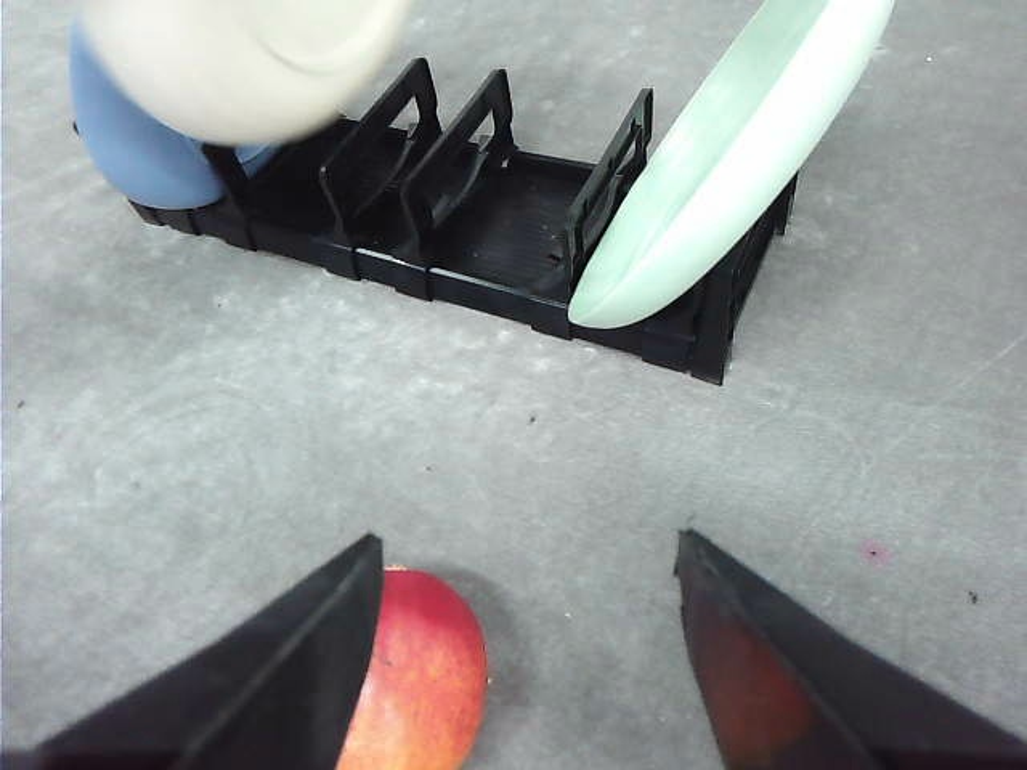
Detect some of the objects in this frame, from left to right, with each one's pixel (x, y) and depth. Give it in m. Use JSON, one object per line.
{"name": "blue cup", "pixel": [150, 162], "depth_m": 0.397}
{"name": "red apple", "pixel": [421, 706], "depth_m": 0.229}
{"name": "black dish rack", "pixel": [459, 214], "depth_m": 0.426}
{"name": "light green plate", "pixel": [769, 101], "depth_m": 0.221}

